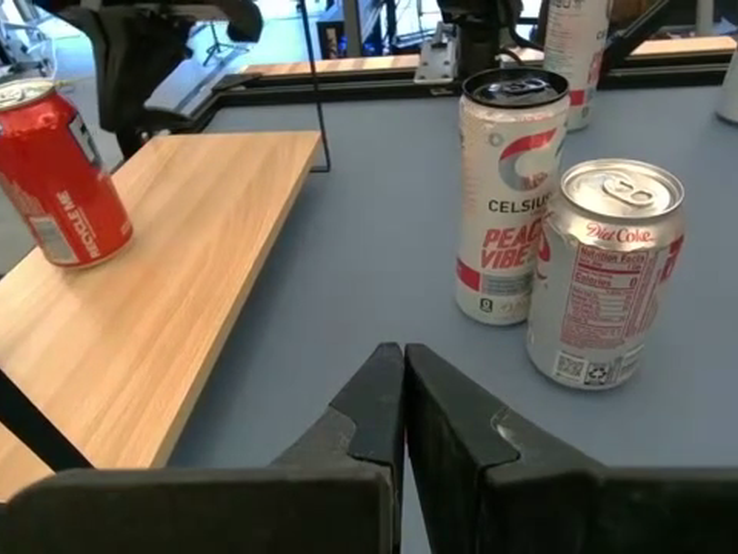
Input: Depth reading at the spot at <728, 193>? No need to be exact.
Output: 45 centimeters
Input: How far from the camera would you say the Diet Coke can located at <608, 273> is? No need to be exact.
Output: 24 centimeters
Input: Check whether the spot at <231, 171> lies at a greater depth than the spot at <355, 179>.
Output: No
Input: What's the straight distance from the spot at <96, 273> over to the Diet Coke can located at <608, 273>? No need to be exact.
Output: 33 centimeters
